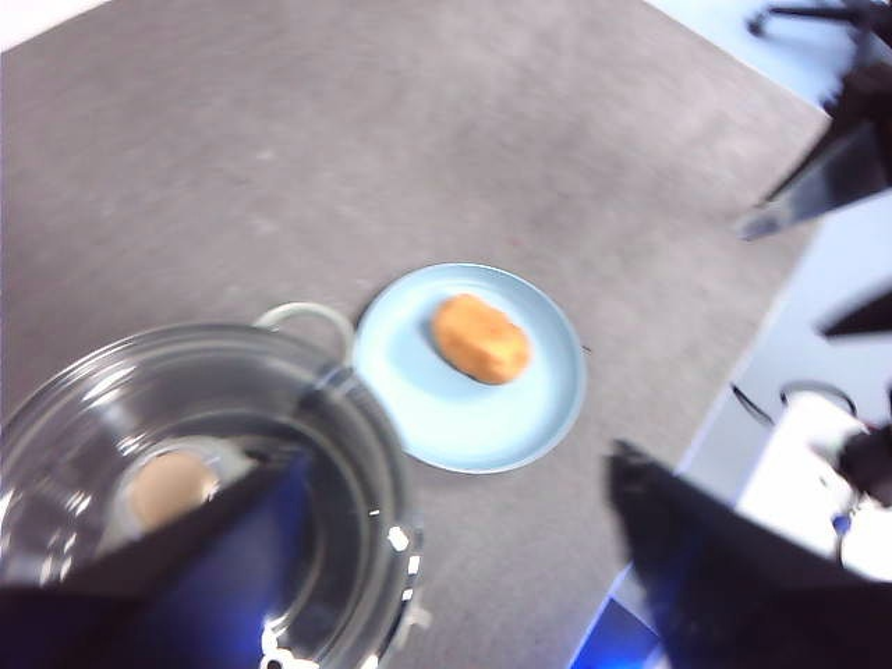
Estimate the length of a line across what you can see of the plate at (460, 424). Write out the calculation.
Physical size: about 20.5 cm
Edge pixels: (416, 270), (532, 460)
Apparent size = sqrt((532 - 416)^2 + (460 - 270)^2) = 223 px
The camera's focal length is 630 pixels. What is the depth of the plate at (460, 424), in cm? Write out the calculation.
Depth = focal length * physical size / apparent size = 630 * 20.5 / 223 = 57.9 cm
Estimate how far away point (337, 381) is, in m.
0.408
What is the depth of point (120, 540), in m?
0.309
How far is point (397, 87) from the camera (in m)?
0.726
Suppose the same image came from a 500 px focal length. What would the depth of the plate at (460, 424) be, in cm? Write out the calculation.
Depth = focal length * physical size / apparent size = 500 * 20.5 / 223 = 46.0 cm
